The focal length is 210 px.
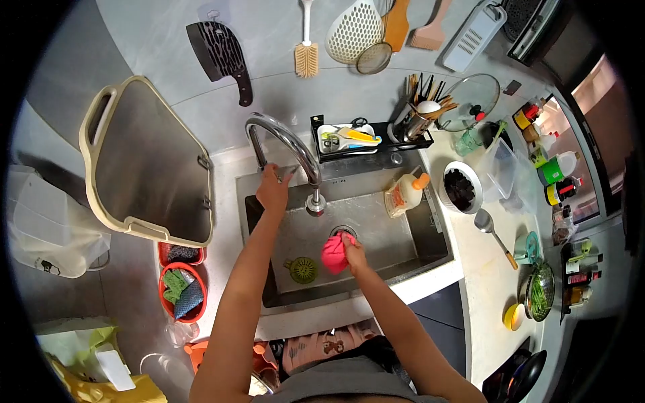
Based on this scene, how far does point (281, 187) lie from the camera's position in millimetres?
500

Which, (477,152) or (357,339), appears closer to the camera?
(357,339)

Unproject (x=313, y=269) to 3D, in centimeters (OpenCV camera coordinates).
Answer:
(-3.4, 25.4, 76.3)

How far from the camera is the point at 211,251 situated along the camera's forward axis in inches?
21.86

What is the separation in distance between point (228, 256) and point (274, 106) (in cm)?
44.4

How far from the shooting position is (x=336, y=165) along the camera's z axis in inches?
27.11

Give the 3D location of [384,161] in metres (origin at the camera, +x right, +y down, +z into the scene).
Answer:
(0.226, -0.151, 0.716)

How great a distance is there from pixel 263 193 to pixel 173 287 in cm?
39.0

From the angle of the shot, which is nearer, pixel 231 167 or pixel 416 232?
pixel 231 167

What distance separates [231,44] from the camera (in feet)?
0.890

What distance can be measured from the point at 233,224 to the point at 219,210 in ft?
0.236

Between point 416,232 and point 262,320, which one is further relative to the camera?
point 416,232

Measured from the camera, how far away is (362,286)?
0.464m

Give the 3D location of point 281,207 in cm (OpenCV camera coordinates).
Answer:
(-9.8, 0.9, 48.4)

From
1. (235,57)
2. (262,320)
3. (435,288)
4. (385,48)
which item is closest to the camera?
(235,57)

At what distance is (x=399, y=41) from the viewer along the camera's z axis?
318 mm

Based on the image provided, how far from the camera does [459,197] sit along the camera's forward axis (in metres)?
0.635

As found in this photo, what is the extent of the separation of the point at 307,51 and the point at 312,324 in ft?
2.235

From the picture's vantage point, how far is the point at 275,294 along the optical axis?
27.83 inches

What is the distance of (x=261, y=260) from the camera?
0.397m

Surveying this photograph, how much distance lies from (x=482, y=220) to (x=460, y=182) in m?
0.256

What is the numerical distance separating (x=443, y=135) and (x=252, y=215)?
84.7cm

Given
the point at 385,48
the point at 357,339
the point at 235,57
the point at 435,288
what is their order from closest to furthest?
the point at 235,57 → the point at 385,48 → the point at 357,339 → the point at 435,288
